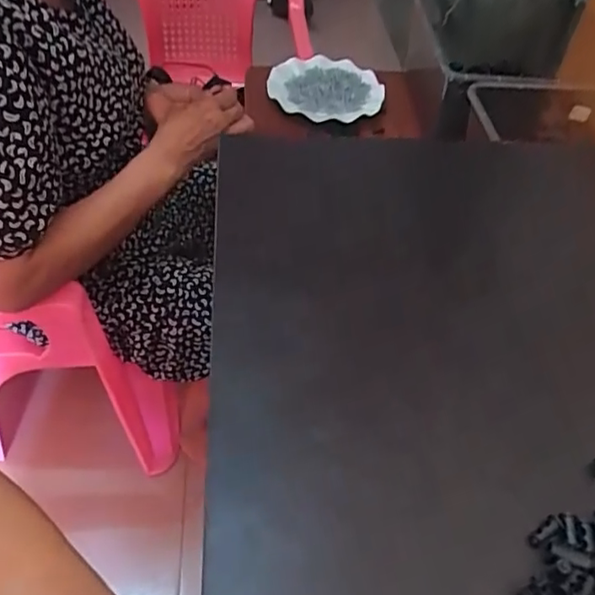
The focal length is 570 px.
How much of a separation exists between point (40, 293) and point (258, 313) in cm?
38.2

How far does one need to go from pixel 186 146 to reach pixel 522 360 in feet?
1.566

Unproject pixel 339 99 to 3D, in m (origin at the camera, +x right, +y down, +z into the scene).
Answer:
(0.072, -0.342, 0.985)

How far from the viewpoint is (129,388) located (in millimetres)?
900

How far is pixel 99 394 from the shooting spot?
1145mm

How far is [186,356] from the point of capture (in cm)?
84.7

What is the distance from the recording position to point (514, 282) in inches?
16.03

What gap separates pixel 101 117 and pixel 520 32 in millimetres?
907

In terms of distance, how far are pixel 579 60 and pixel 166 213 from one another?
0.816 metres

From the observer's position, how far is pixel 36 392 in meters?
1.146

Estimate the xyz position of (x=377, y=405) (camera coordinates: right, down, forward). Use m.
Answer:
(0.046, 0.063, 0.331)

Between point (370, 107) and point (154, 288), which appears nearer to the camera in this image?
point (154, 288)

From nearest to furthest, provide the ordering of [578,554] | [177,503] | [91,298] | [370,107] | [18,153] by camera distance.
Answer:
[578,554] → [18,153] → [91,298] → [370,107] → [177,503]

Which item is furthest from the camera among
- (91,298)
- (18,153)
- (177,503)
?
(177,503)

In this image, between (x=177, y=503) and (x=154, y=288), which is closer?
(x=154, y=288)

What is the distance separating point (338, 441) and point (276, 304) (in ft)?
0.314

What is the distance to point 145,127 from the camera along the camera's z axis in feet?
2.753

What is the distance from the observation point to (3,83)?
51.7cm

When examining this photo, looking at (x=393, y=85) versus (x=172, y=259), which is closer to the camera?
(x=172, y=259)

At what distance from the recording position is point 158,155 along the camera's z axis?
0.703 metres

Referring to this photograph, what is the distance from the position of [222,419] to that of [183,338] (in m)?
0.526

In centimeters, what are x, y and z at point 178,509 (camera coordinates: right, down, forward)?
(-21.2, 37.6, 101.5)

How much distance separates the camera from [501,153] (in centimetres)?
46.2
